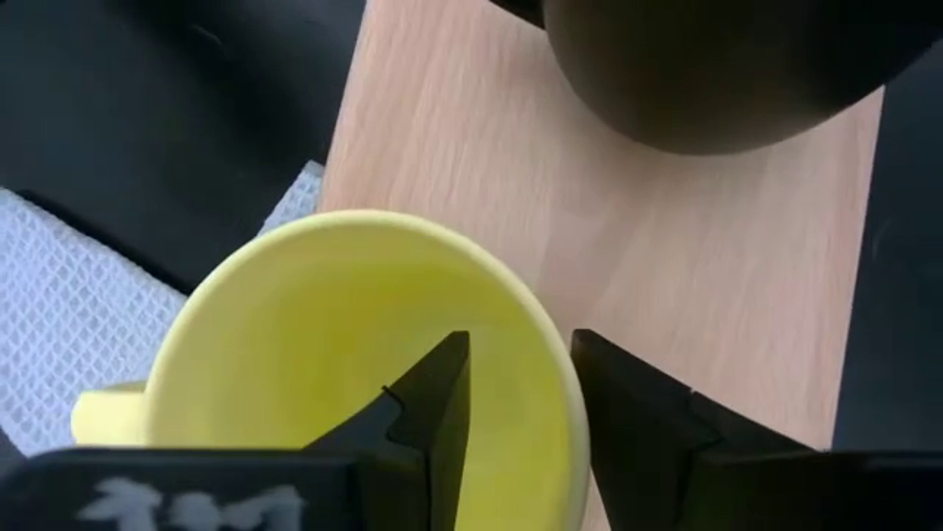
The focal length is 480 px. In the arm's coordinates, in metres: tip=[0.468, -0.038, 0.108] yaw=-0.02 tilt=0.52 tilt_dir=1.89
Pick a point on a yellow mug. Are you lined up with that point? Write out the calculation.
Yellow mug: at (339, 339)
Going straight down, the gripper lands at: (536, 339)
Offset right in the image ≈ -0.051 m
Offset up in the image ≈ 0.001 m
Image right, in the arm's axes = (cos(yaw), sin(yaw)) = (cos(-0.02), sin(-0.02)) = (1.000, -0.020)
Image up, in the arm's axes = (-sin(yaw), cos(yaw)) = (0.020, 1.000)
Move = offset right × image right + offset up × image up = -0.051 × (1.000, -0.020) + 0.001 × (0.020, 1.000) = (-0.051, 0.002) m
New position = tip + move = (0.468, -0.038) + (-0.051, 0.002) = (0.417, -0.036) m
Distance to move = √((-0.051)² + 0.002²) = 0.051 m
Lined up (within 0.02 m)? 0.051 ≥ 0.02, so no
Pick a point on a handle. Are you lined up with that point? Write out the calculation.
Handle: at (108, 416)
Going straight down, the gripper lands at: (536, 339)
Offset right in the image ≈ -0.093 m
Offset up in the image ≈ -0.017 m
Image right, in the arm's axes = (cos(yaw), sin(yaw)) = (cos(-0.02), sin(-0.02)) = (1.000, -0.020)
Image up, in the arm's axes = (-sin(yaw), cos(yaw)) = (0.020, 1.000)
Move = offset right × image right + offset up × image up = -0.093 × (1.000, -0.020) + (-0.017) × (0.020, 1.000) = (-0.093, -0.015) m
New position = tip + move = (0.468, -0.038) + (-0.093, -0.015) = (0.375, -0.053) m
Distance to move = √((-0.093)² + (-0.015)²) = 0.094 m
Lined up (within 0.02 m)? 0.094 ≥ 0.02, so no
